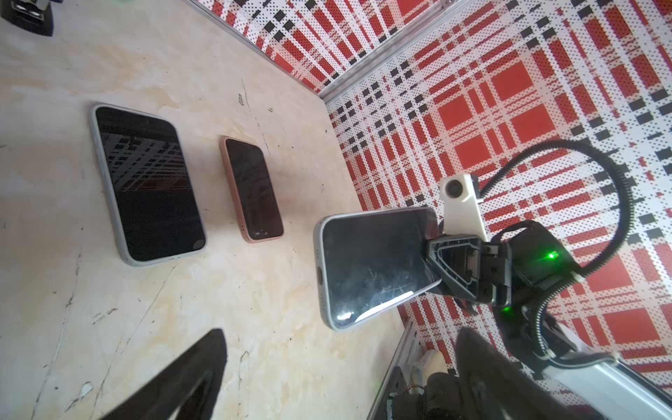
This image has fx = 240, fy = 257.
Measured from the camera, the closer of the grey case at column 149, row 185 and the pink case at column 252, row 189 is the grey case.
